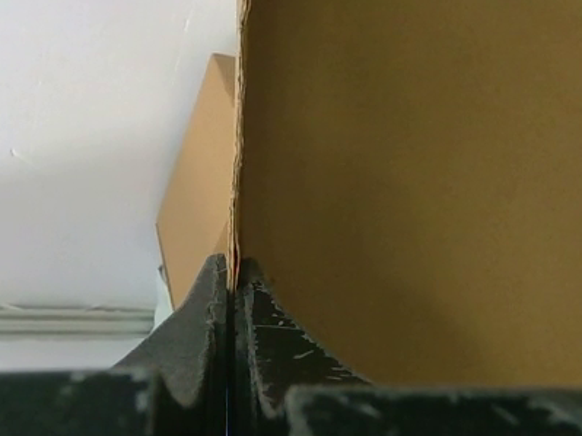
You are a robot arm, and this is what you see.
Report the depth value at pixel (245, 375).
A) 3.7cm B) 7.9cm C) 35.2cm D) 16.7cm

B

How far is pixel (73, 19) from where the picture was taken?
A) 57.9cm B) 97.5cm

A

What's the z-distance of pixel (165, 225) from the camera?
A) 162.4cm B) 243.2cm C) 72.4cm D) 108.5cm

C

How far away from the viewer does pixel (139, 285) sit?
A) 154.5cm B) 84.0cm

B

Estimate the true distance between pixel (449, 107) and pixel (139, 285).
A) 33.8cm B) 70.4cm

B

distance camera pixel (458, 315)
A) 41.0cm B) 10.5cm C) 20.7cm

C

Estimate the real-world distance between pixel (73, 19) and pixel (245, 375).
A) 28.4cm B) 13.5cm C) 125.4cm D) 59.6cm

D

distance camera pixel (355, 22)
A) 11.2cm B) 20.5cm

B

